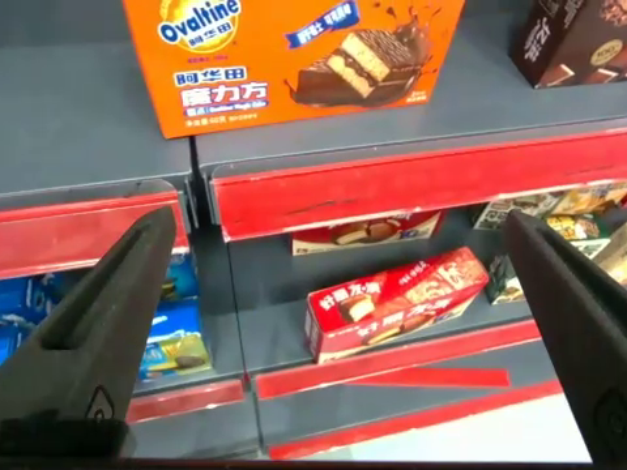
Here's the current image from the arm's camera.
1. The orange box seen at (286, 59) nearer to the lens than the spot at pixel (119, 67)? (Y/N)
Y
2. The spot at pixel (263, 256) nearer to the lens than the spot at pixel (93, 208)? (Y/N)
N
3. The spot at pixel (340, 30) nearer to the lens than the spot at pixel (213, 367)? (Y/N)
Y
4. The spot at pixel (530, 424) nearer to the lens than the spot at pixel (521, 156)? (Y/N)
N
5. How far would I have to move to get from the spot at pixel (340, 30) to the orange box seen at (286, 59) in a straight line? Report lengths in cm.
Close to 3.2 centimetres.
